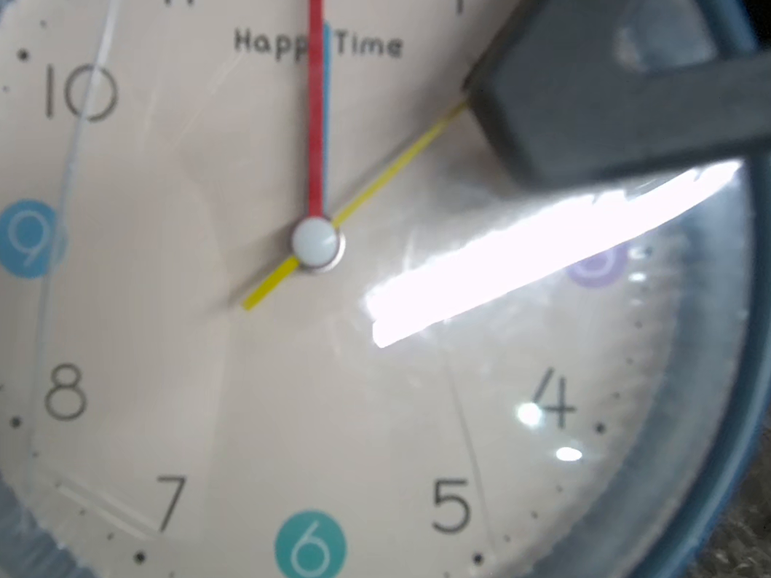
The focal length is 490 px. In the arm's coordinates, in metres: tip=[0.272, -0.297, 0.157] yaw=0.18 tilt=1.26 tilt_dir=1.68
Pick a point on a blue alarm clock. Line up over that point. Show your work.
Blue alarm clock: pixel (310, 252)
Going straight down, the gripper lands at: (314, 542)
Offset right in the picture ≈ -0.012 m
Offset up in the picture ≈ 0.020 m
Picture right, in the arm's axes = (cos(yaw), sin(yaw)) = (cos(0.18), sin(0.18)) = (0.984, 0.179)
Picture up, in the arm's axes = (-sin(yaw), cos(yaw)) = (-0.179, 0.984)
Move = offset right × picture right + offset up × picture up = -0.012 × (0.984, 0.179) + 0.020 × (-0.179, 0.984) = (-0.015, 0.018) m
New position = tip + move = (0.272, -0.297) + (-0.015, 0.018) = (0.257, -0.279) m
Distance to move = √((-0.015)² + 0.018²) = 0.023 m
Lined up before the move (within 0.02 m)? 0.023 ≥ 0.02, so no
